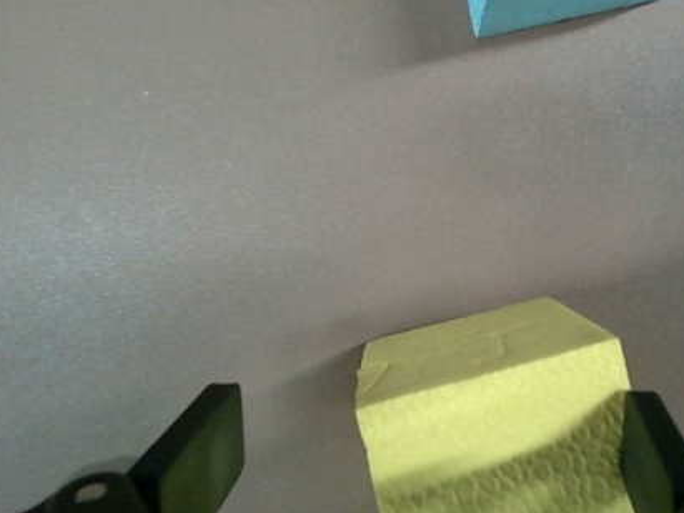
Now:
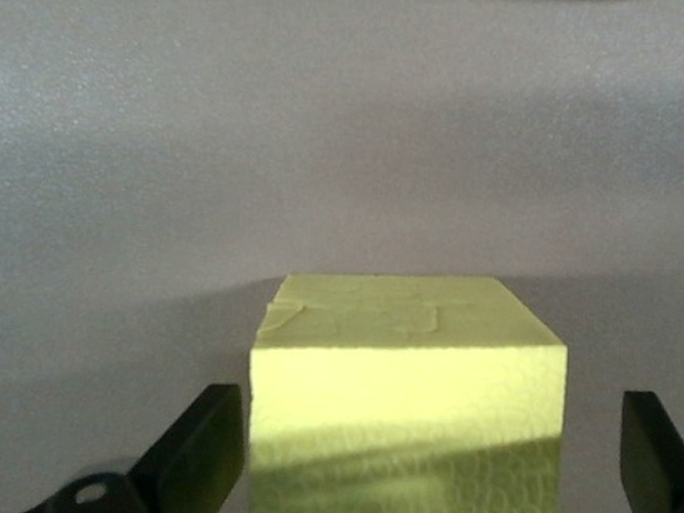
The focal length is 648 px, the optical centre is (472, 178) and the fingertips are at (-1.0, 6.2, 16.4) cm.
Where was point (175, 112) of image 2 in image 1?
[238, 220]
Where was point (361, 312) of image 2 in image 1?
[438, 356]
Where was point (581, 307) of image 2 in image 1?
[632, 306]
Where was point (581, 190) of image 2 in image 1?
[604, 201]
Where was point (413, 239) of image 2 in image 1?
[464, 280]
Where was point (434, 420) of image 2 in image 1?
[523, 430]
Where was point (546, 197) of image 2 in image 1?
[573, 215]
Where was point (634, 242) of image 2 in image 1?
[666, 236]
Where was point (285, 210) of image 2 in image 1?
[348, 281]
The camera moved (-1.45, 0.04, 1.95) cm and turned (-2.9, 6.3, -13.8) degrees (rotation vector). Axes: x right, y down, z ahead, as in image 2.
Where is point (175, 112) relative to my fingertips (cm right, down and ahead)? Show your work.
Same point in image 1: (238, 220)
Lens distortion: small
Without the rotation = (238, 220) rotated by (2.9, -6.3, 13.8) degrees = (155, 120)
Shift in x = 155 - 175 = -20 px
Pixels from centre = 155 - 472 = -317 px
Depth = (focal length · move right - pixels from centre · move ahead) / shift = (648 · (-1.45) - (-317) · 1.95) / (-20) = (-939.6 - (-618.15)) / (-20) = -321.45 / (-20) = 16.1 cm
Right of the camera = (x - centre x) · depth / focal length = (175 - 472) · 16.1 / 648 = -7.4 cm
Down from the camera = (y - centre y) · depth / focal length = (112 - 178) · 16.1 / 648 = -1.6 cm
Offset = (right, down, depth) - fingertips = (-7.4, -1.6, 16.1) - (-1.0, 6.2, 16.4) = (-6.4, -7.8, -0.3) cm
Between the fingers? no
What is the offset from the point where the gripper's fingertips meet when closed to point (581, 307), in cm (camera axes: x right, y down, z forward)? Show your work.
Same point in image 1: (632, 306)
Lens distortion: small
Without the rotation = (632, 306) rotated by (2.9, -6.3, 13.8) degrees = (528, 296)
Shift in x = 528 - 581 = -53 px
Pixels from centre = 528 - 472 = 56 px
Depth = (focal length · move right - pixels from centre · move ahead) / shift = (648 · (-1.45) - 56 · 1.95) / (-53) = (-939.6 - 109.2) / (-53) = -1048.8 / (-53) = 19.8 cm
Right of the camera = (x - centre x) · depth / focal length = (581 - 472) · 19.8 / 648 = 3.3 cm
Down from the camera = (y - centre y) · depth / focal length = (307 - 178) · 19.8 / 648 = 3.9 cm
Offset = (right, down, depth) - fingertips = (3.3, 3.9, 19.8) - (-1.0, 6.2, 16.4) = (4.3, -2.3, 3.4) cm
Between the fingers? no
